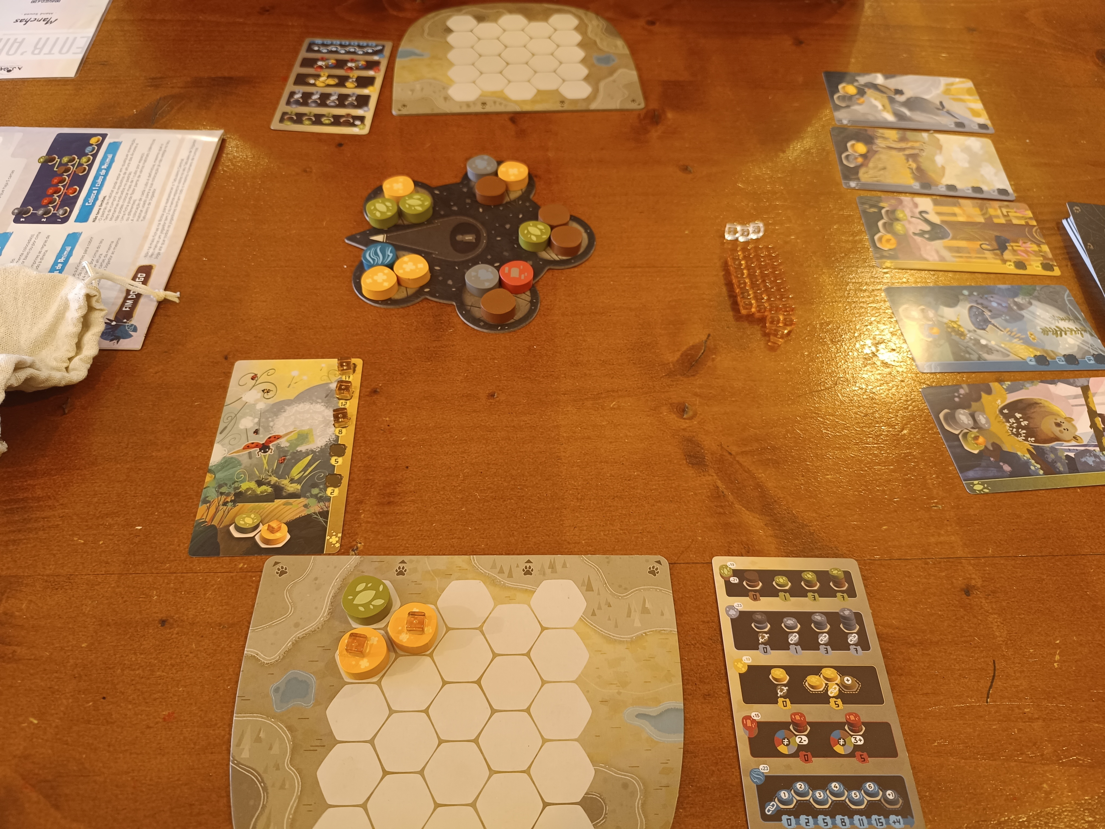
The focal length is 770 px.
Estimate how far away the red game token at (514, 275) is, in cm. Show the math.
Endpoints: (499, 274), (533, 274)
Actual size ~ 2.1 cm
Size in pixels = 533 - 499 = 34 px
Distance from the camera = focal length * actual size / size in pixels = 770 * 2.1 / 34 = 47.6 cm
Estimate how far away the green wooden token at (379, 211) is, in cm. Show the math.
Endpoints: (363, 212), (398, 212)
Actual size ~ 2.2 cm
Size in pixels = 398 - 363 = 35 px
Distance from the camera = focal length * actual size / size in pixels = 770 * 2.2 / 35 = 48.4 cm
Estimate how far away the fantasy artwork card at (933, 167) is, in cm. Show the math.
Endpoints: (835, 154), (1002, 167)
Actual size ~ 12.1 cm
Size in pixels = sqrt((1002 - 835)**2 + (167 - 154)**2) = 168 px
Distance from the camera = focal length * actual size / size in pixels = 770 * 12.1 / 168 = 55.5 cm
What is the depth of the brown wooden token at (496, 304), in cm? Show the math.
Endpoints: (498, 288), (498, 324)
Actual size ~ 2.1 cm
Size in pixels = 324 - 288 = 36 px
Distance from the camera = focal length * actual size / size in pixels = 770 * 2.1 / 36 = 44.9 cm
